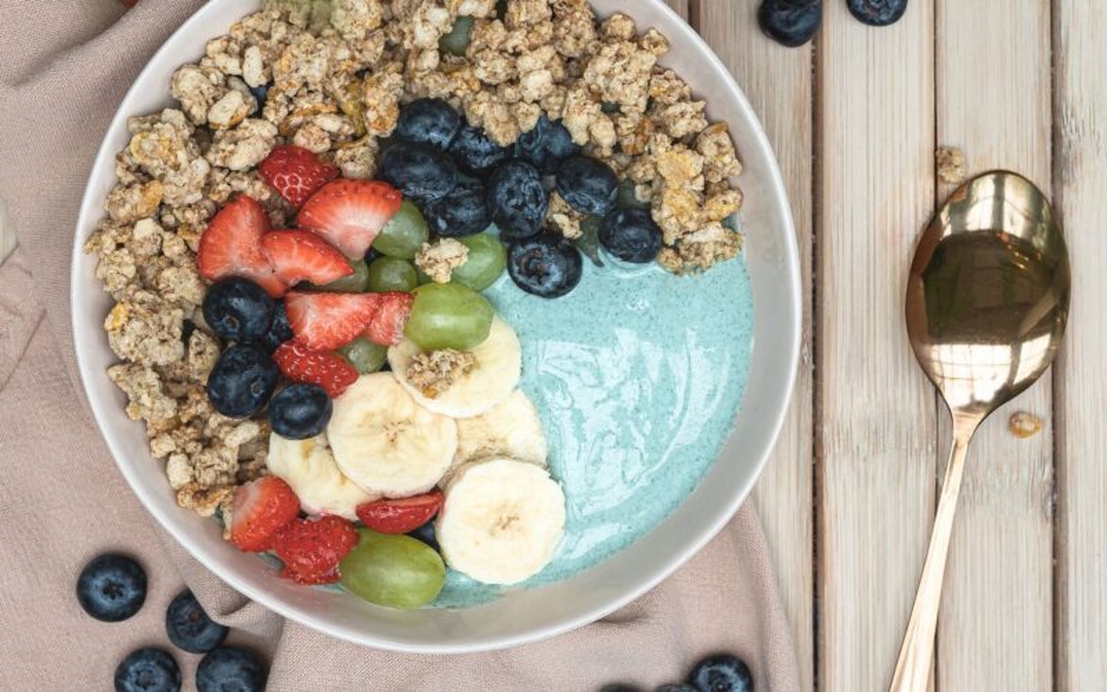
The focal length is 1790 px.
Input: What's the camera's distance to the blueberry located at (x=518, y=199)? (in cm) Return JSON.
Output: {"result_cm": 38.7}
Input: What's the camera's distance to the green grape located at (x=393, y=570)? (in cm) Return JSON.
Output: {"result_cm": 39.5}
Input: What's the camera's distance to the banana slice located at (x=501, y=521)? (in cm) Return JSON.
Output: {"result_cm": 40.2}
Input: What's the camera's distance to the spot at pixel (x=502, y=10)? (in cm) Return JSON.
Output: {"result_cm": 40.1}
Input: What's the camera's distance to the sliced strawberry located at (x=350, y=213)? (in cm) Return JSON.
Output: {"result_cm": 38.7}
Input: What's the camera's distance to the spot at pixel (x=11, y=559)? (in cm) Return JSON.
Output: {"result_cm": 43.8}
